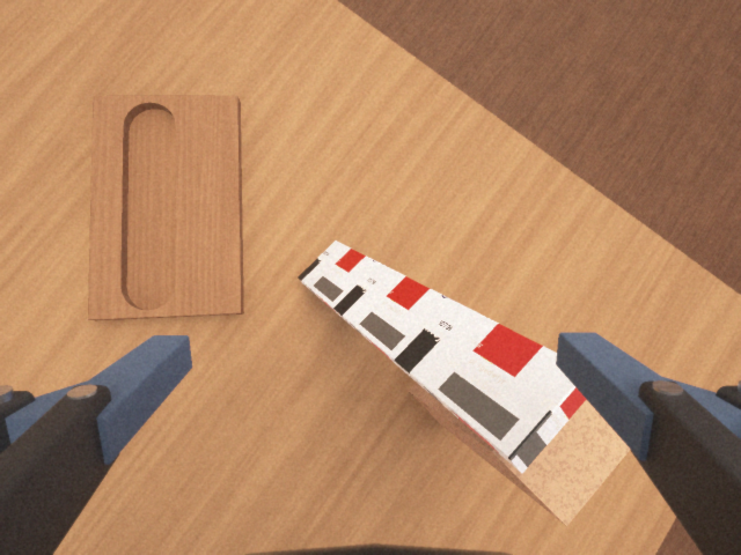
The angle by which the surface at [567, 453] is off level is 0°.
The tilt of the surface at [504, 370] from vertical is 31°.
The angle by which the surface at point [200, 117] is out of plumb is 90°.
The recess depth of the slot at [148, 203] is 1.0 cm.
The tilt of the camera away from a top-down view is 9°.
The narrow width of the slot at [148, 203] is 3.7 cm.
